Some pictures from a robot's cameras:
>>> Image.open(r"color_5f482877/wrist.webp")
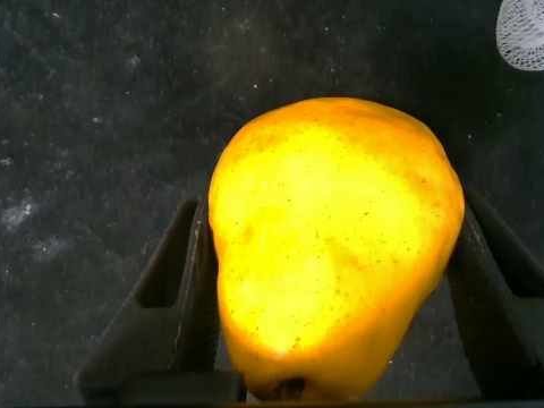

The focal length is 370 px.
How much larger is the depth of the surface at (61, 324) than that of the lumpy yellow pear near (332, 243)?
Approx. 8.4cm.

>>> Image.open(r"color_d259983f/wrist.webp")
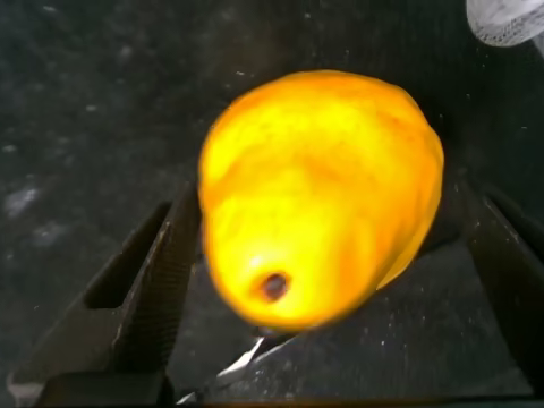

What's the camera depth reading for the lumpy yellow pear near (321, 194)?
Approx. 6.9cm.

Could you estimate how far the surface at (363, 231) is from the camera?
Approx. 7.0cm.

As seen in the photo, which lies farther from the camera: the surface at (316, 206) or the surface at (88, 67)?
The surface at (88, 67).

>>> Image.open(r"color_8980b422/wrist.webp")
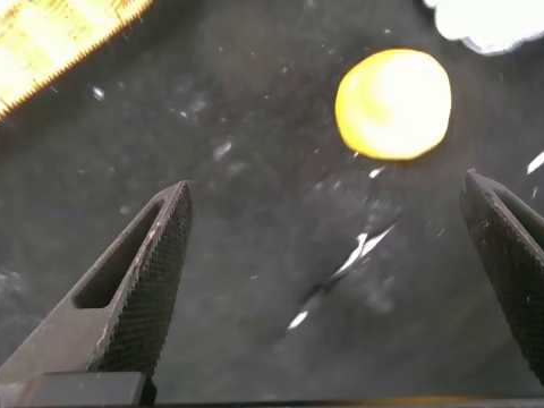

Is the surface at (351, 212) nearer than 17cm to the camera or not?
No.

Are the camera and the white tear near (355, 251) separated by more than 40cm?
No.

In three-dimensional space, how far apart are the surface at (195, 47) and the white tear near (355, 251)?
Approx. 17.9cm.

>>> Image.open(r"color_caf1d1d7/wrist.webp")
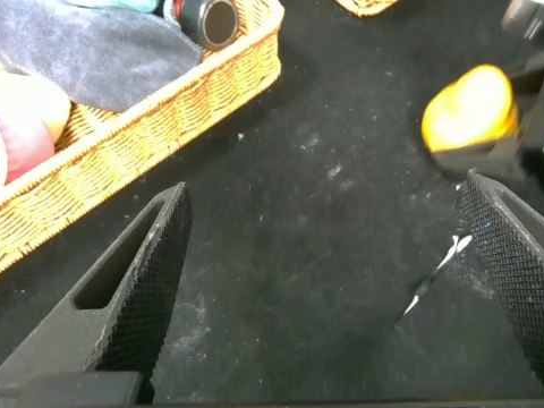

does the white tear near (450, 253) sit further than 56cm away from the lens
No.

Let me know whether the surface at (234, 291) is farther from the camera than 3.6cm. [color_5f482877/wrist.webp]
Yes.

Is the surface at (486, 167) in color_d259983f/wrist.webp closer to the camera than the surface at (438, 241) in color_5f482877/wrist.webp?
No.

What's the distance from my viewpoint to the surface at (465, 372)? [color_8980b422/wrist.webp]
Approx. 25.0cm.

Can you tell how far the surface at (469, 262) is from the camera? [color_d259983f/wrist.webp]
Approx. 15.6cm.

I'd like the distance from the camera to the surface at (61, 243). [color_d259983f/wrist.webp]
Approx. 15.1cm.

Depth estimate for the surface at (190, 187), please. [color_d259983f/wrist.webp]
Approx. 11.8cm.

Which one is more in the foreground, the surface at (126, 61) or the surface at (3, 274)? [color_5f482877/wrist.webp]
The surface at (126, 61).

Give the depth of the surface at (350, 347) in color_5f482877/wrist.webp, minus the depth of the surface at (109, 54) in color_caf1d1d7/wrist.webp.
-23.8cm.

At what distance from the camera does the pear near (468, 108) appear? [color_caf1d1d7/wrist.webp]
Approx. 25.7cm.

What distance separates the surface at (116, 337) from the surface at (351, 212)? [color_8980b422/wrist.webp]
Approx. 20.2cm.

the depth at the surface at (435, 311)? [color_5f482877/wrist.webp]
Approx. 15.8cm.

